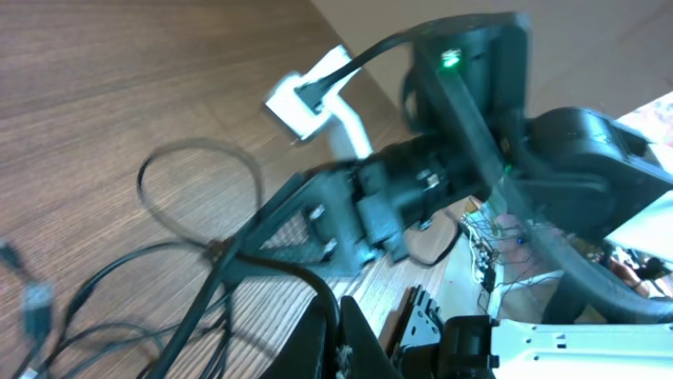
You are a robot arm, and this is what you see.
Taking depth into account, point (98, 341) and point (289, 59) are 54 cm apart.
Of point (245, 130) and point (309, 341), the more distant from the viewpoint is point (245, 130).
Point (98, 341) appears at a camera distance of 30 cm.
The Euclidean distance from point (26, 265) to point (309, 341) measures 34 cm.
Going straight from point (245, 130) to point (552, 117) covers 40 cm.
